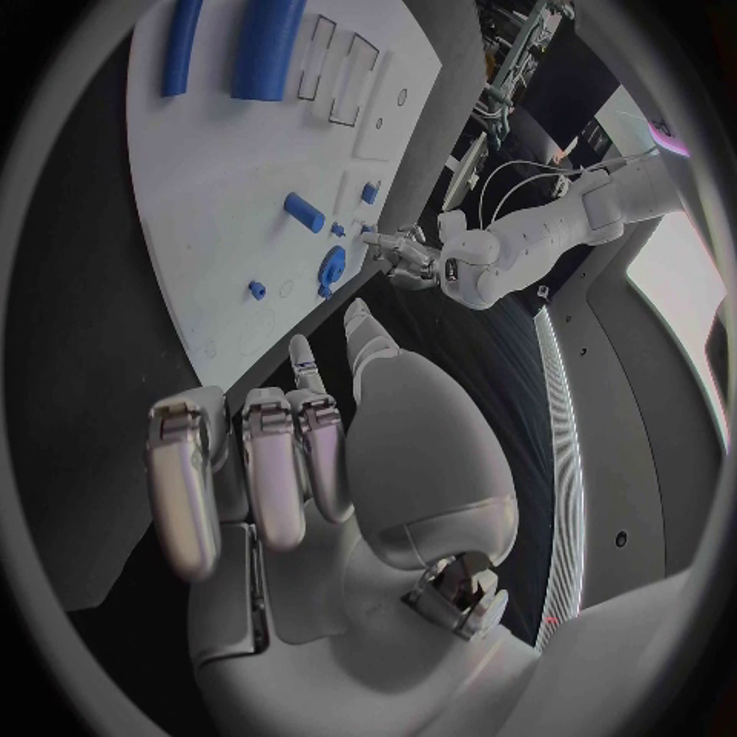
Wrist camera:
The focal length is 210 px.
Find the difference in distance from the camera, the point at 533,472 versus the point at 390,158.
77.1 centimeters.
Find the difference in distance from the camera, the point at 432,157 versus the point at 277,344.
7.3 centimeters.
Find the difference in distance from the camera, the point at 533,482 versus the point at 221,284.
84.7 centimeters.
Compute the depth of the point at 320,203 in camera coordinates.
Close to 21.0 centimeters.
